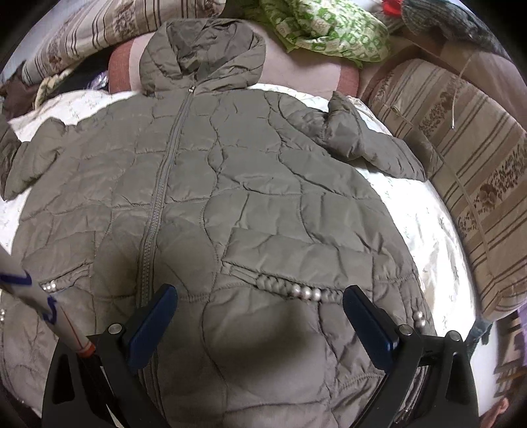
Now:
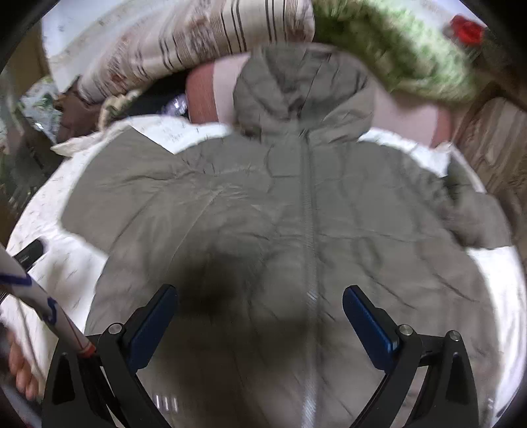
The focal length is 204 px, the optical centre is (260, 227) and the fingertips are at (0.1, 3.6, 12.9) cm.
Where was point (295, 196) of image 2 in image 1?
[167, 127]
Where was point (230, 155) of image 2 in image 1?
[128, 109]
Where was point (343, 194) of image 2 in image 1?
[210, 123]
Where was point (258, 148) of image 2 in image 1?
[149, 101]
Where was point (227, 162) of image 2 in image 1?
[124, 113]
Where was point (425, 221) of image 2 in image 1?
[291, 138]
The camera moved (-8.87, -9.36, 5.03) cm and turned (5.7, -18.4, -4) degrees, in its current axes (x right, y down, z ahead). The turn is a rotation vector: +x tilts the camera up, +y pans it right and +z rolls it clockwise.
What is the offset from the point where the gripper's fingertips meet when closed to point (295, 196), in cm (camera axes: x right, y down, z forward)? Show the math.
In image 1: (167, 127)
Lens distortion: too large to triangulate
Depth ≈ 26.4 cm
Right of the camera ≈ 4.7 cm
Down from the camera ≈ -4.1 cm
Offset = (right, down, depth) - fingertips = (4.7, -4.1, 26.4) - (0.1, 3.6, 12.9) = (4.6, -7.7, 13.5) cm
Between the fingers? no
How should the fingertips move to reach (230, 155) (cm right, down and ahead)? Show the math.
In image 1: (128, 109)
Lens distortion: too large to triangulate
Depth ≈ 32.1 cm
Right of the camera ≈ -5.0 cm
Down from the camera ≈ -12.0 cm
Offset = (right, down, depth) - fingertips = (-5.0, -12.0, 32.1) - (0.1, 3.6, 12.9) = (-5.1, -15.6, 19.2) cm
Between the fingers? no
